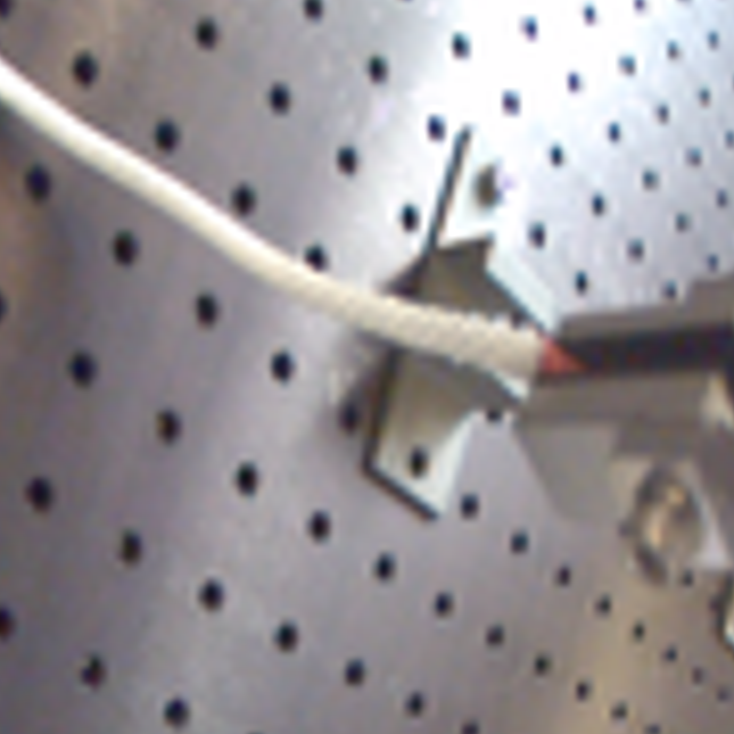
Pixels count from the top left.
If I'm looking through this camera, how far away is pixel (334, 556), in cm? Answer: 23.5 cm
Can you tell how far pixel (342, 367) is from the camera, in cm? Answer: 23.7 cm
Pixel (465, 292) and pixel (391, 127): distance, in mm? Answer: 42 mm
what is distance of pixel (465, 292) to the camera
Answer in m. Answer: 0.250 m
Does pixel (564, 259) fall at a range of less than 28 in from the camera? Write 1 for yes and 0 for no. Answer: 1
